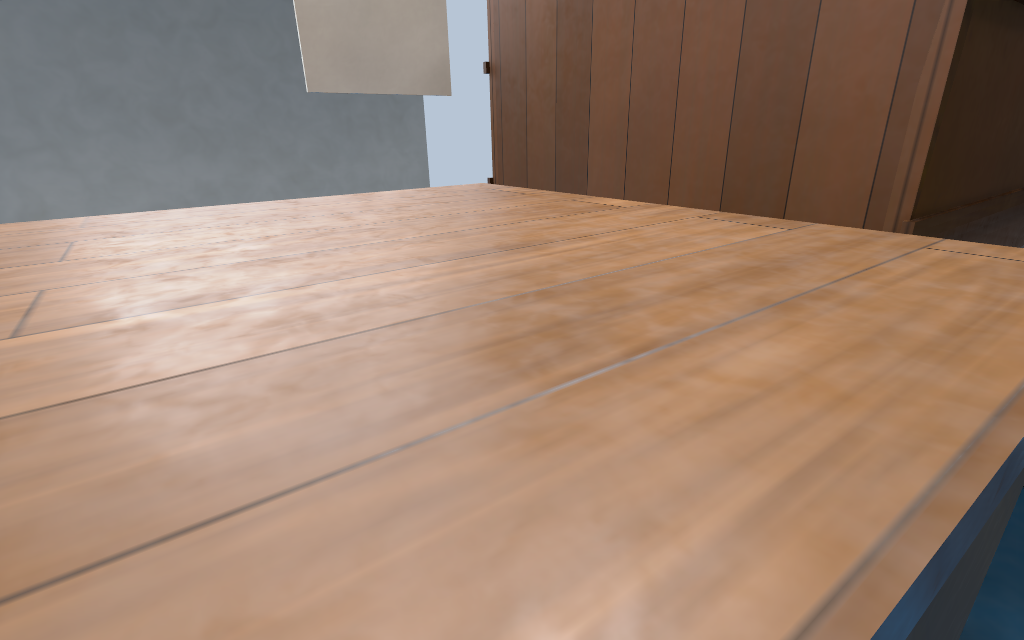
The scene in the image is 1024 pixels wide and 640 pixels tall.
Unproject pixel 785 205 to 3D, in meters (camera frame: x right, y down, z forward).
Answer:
(0.536, -0.225, 0.972)

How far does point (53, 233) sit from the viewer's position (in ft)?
2.372

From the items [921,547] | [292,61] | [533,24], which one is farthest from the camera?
[292,61]

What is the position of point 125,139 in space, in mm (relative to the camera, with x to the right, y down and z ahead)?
(-4752, -2219, 6097)

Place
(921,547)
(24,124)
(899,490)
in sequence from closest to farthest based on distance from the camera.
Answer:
(921,547), (899,490), (24,124)

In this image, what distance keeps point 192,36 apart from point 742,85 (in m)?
7.507

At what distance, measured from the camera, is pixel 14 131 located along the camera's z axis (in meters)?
5.534

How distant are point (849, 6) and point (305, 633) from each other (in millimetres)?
1100

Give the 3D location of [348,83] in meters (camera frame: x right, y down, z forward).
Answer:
(-0.468, -0.677, 1.419)

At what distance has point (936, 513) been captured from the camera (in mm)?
168

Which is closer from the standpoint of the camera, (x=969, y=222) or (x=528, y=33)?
(x=969, y=222)

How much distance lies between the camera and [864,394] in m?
0.243

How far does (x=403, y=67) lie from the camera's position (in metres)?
1.495

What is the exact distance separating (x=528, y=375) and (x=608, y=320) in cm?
10.0

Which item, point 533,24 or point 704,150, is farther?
point 533,24

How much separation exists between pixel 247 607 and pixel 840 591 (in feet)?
0.550

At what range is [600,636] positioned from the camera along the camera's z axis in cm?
13.0

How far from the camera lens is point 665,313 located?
0.356m

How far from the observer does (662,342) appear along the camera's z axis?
1.009 feet

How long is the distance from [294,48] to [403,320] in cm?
806.5

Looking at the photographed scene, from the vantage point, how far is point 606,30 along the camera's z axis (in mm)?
1229

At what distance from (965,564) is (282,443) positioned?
54.0cm

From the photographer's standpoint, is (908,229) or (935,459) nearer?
(935,459)
